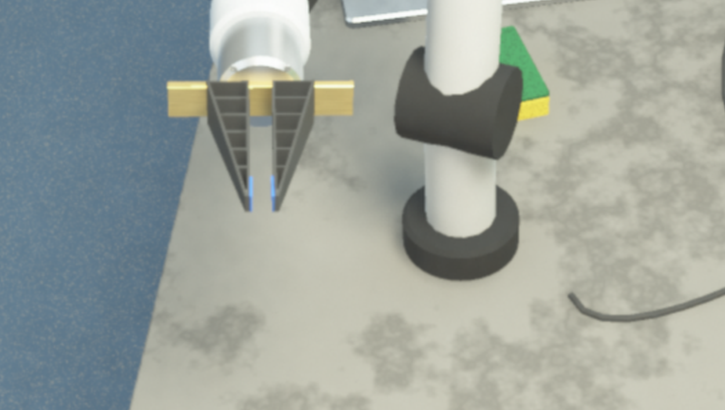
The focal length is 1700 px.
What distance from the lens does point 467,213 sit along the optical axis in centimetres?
138.5

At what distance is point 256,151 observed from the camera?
1.544 m

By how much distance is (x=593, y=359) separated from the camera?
53.09 inches

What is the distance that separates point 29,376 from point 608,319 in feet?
4.479

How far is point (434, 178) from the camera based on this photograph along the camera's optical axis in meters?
1.370

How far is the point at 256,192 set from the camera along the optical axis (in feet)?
4.935

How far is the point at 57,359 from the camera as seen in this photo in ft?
8.391

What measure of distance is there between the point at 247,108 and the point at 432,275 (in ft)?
1.330

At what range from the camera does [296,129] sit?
1.053 metres

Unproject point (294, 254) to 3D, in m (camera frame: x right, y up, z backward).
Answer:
(-0.057, -0.042, -1.447)

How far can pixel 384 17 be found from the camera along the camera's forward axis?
166.0 centimetres

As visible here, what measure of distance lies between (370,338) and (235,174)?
0.391 metres

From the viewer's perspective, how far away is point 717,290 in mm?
1388

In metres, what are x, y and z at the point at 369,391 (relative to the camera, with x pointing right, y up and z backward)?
(0.005, -0.145, -1.335)

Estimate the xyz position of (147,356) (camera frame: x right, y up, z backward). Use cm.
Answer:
(-17.4, -12.3, -137.1)
